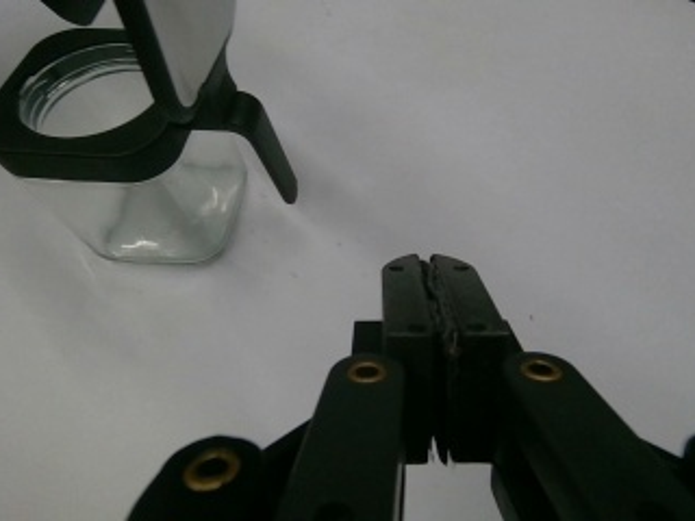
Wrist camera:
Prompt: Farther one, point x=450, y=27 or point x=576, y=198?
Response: point x=450, y=27

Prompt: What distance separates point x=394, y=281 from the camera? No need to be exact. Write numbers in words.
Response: ten centimetres

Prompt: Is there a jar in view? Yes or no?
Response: yes

